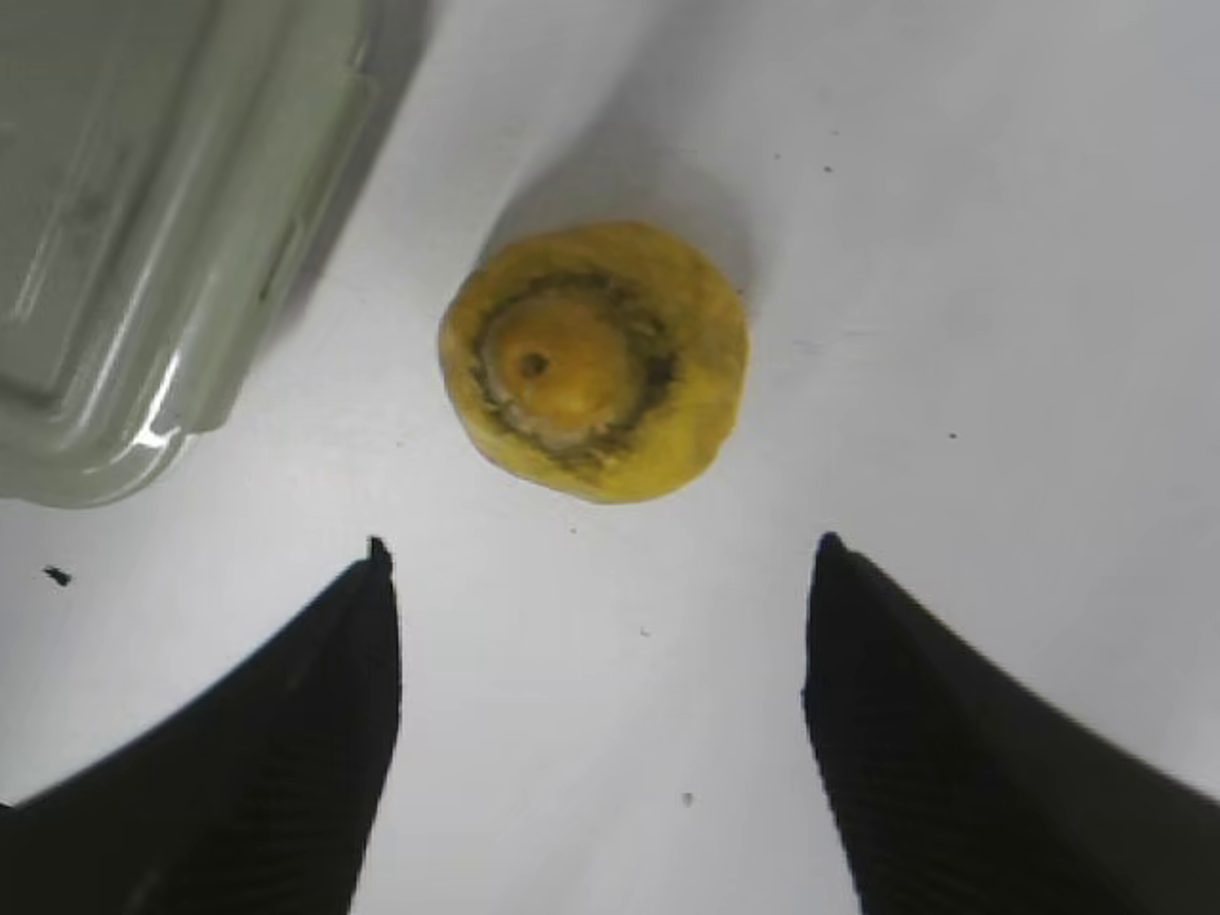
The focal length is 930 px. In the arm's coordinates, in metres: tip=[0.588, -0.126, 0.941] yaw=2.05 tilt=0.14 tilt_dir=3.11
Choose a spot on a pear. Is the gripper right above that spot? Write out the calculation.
Pear: pixel (595, 361)
Spot straight below the gripper: (572, 441)
Gap right in the image ≈ 0.005 m
Gap up in the image ≈ 0.016 m
Image right, in the arm's axes = (cos(yaw), sin(yaw)) = (cos(2.05), sin(2.05)) = (-0.461, 0.887)
Image up, in the arm's axes = (-sin(yaw), cos(yaw)) = (-0.887, -0.461)
Move = gap right * image right + gap up * image up = 0.005 * (-0.461, 0.887) + 0.016 * (-0.887, -0.461) = (-0.016, -0.003) m
New position = tip + move = (0.588, -0.126) + (-0.016, -0.003) = (0.572, -0.129) m
Length of the move = sqrt((-0.016)^2 + (-0.003)^2) = 0.016 m
Lined up (within 0.02 m)? 0.016 < 0.02, so yes
